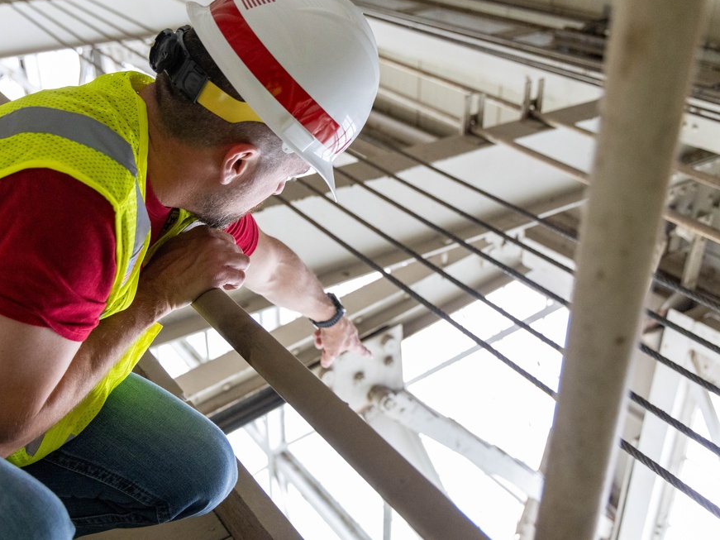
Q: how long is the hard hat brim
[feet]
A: 1.0ft
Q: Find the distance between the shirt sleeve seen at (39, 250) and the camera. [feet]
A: 3.7ft
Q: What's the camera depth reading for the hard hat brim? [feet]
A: 4.4ft
